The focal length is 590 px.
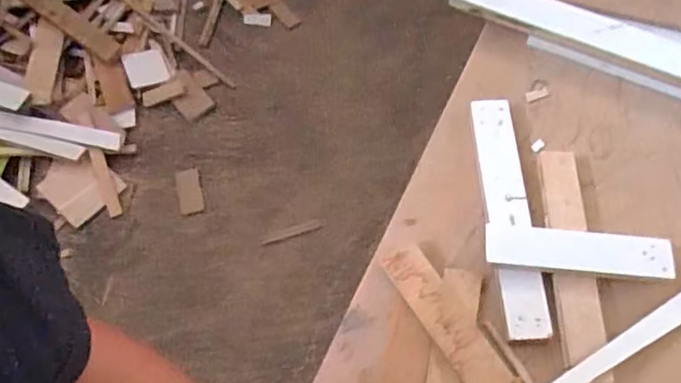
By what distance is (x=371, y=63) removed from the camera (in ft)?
5.264

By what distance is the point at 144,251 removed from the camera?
1496 mm

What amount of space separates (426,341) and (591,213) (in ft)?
0.825

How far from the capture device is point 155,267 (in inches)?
58.25

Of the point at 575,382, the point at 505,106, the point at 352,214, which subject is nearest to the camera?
the point at 575,382

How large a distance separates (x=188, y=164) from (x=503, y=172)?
1.077 metres

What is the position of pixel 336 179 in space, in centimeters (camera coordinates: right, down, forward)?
(-1.0, -3.1, 153.1)

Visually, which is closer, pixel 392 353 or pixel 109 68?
pixel 392 353

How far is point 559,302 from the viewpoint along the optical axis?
611 mm

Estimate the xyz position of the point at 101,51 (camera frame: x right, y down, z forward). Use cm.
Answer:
(-67.6, -39.7, 171.6)

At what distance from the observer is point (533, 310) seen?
59.1 cm

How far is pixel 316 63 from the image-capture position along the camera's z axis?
168.2cm

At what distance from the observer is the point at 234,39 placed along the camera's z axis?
5.744 ft

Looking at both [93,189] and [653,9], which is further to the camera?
[93,189]

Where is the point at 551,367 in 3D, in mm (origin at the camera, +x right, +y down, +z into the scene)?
(221, 184, 605)

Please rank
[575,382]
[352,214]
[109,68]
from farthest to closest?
[109,68], [352,214], [575,382]

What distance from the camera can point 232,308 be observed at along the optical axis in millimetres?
1433

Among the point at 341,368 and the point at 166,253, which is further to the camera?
the point at 166,253

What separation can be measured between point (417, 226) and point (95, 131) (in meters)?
1.186

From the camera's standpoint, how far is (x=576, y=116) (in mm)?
713

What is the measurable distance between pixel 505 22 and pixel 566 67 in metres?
0.096

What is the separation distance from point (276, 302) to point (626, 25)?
98.4 cm

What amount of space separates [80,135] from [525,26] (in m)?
1.240
